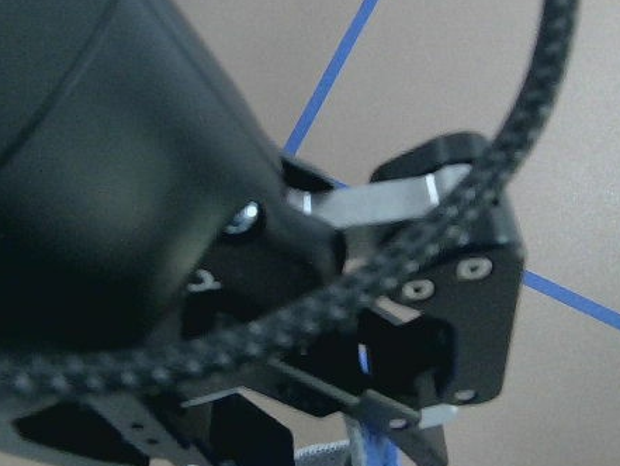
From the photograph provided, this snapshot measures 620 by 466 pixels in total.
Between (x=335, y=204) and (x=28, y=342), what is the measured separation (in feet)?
0.187

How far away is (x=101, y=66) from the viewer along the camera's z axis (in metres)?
0.087

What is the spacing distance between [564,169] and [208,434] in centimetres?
38.9

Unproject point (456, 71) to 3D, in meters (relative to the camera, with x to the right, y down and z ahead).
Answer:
(0.111, -0.122, 0.501)

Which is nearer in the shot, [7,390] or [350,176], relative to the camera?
[7,390]

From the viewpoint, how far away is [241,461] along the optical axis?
0.179 meters

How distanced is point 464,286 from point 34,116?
0.074m

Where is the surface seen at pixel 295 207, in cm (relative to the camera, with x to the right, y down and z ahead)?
(-0.3, -0.4, 11.6)

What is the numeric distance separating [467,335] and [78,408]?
9.2 cm

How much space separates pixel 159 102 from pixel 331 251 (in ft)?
0.135

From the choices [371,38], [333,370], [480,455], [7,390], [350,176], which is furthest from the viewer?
[371,38]

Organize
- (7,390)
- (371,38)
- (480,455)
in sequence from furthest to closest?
(371,38)
(480,455)
(7,390)

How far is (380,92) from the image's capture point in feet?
1.633

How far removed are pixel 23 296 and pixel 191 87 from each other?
3.9 cm

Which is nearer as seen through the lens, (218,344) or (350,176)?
(218,344)

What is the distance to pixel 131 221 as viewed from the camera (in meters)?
0.094

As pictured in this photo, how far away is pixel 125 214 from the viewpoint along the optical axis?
9.3 cm

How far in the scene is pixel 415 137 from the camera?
1.595ft

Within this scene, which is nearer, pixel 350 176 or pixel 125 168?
pixel 125 168

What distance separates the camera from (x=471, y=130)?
0.486 meters

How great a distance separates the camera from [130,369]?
0.085m

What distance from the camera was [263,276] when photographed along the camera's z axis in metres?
0.115

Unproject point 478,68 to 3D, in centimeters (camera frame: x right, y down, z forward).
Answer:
(12.7, -12.4, 50.2)
